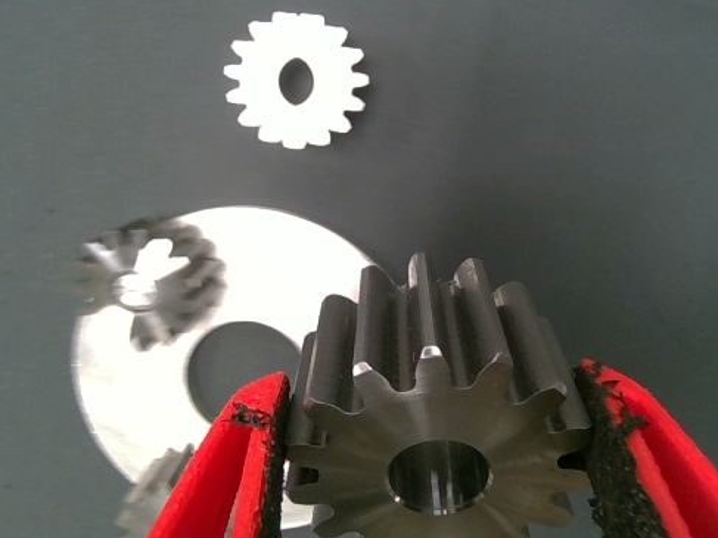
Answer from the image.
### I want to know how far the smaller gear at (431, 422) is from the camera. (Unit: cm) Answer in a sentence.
From the lens, the smaller gear at (431, 422) is about 8.2 cm away.

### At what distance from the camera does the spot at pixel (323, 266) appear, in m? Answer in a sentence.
The distance from the camera to the spot at pixel (323, 266) is 0.209 m.

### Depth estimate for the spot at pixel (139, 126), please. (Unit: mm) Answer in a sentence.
From where the picture was taken, the spot at pixel (139, 126) is about 201 mm away.

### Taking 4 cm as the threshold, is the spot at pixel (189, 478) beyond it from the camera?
Yes

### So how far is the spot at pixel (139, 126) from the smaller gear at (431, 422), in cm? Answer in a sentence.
The distance of the spot at pixel (139, 126) from the smaller gear at (431, 422) is about 16.4 cm.

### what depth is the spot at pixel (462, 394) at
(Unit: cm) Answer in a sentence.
In this image, the depth of the spot at pixel (462, 394) is roughly 8.0 cm.

